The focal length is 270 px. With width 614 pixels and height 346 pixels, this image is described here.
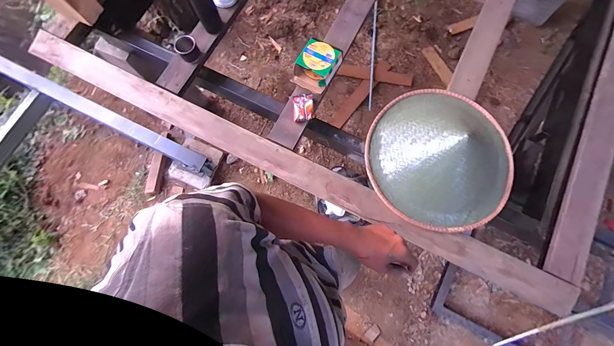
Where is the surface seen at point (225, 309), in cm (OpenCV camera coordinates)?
(-5.8, 9.8, 19.1)

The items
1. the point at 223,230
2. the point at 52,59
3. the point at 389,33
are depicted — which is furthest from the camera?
the point at 389,33

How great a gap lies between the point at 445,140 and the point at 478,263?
36.0 centimetres

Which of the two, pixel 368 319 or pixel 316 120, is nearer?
pixel 316 120

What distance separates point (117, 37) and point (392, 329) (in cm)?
179.2

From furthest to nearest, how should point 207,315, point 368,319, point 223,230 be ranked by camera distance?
point 368,319 → point 223,230 → point 207,315

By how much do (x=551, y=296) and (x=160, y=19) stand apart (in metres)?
2.31

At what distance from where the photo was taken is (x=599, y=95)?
846 millimetres

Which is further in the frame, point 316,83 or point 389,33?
point 389,33

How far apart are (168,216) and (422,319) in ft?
4.94

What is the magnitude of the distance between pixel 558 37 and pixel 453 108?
1658 mm

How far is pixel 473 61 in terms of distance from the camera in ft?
2.85

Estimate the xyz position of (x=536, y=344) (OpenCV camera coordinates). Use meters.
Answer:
(1.143, 0.854, 1.332)

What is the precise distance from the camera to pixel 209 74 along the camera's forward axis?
973 millimetres

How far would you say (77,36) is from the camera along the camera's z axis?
93.9 cm

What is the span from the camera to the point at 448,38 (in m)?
1.76

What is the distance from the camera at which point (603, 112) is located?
0.82 metres

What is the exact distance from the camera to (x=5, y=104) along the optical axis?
6.423ft

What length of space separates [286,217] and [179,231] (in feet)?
1.03

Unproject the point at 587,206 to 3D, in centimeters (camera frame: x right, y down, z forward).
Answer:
(79.4, 9.4, 75.8)

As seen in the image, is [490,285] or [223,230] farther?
[490,285]

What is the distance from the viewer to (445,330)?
1322 mm

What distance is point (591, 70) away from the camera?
942 millimetres
